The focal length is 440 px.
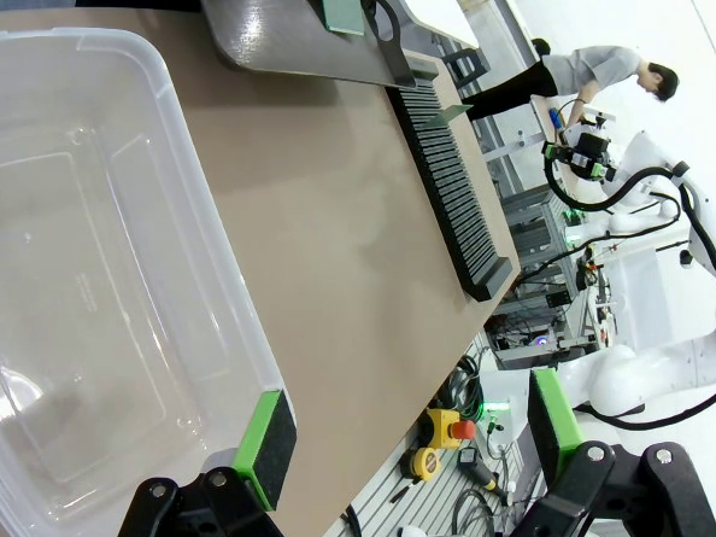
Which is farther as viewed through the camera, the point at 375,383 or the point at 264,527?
the point at 375,383

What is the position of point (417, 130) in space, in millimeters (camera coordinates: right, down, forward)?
(108, -250, 766)

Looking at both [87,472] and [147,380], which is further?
[147,380]

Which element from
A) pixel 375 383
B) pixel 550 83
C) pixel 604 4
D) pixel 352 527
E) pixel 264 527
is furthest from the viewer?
pixel 604 4

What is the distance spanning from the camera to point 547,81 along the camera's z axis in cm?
217.4

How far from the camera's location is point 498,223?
1.023 meters

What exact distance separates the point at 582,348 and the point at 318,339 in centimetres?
256.8

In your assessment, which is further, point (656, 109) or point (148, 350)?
point (656, 109)

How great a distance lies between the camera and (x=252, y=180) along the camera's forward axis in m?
0.459

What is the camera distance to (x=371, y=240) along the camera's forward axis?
1.992 feet

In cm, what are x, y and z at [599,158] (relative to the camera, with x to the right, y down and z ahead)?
(46.1, -21.0, 73.1)

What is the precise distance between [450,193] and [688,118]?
10.931ft

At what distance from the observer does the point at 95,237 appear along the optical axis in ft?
1.006

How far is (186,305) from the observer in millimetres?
320

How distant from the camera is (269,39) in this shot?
0.432 meters

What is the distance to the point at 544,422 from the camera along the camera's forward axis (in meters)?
0.111

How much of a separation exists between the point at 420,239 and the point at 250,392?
18.38 inches

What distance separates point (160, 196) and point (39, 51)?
0.472 ft

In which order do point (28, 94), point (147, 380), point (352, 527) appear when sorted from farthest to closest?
1. point (352, 527)
2. point (147, 380)
3. point (28, 94)

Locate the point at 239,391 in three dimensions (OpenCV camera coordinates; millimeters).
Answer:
(-90, 93, 315)

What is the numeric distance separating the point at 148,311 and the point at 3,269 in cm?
12.8

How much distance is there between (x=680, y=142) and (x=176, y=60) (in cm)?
382.0

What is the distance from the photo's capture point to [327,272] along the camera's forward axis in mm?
519
